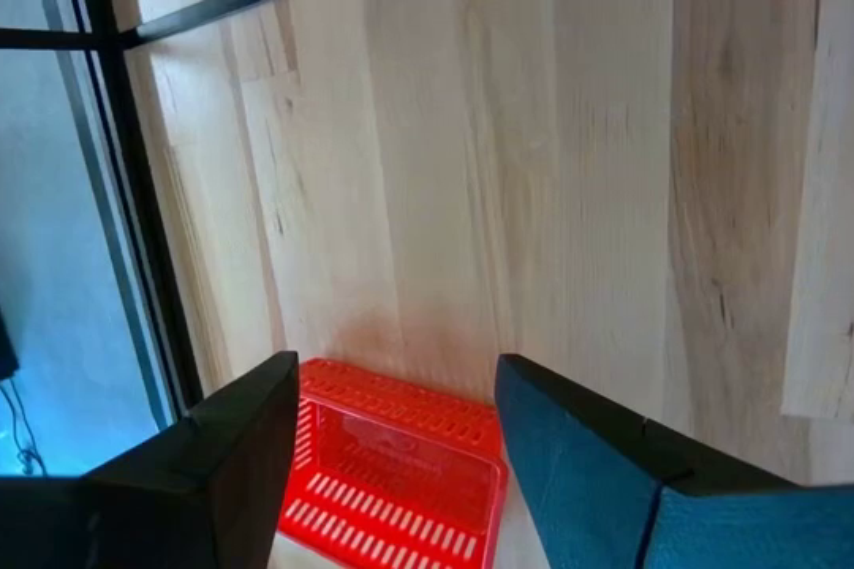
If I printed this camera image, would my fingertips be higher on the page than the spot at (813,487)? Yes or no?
yes
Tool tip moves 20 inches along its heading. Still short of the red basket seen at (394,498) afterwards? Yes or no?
no
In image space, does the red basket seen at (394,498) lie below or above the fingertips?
below
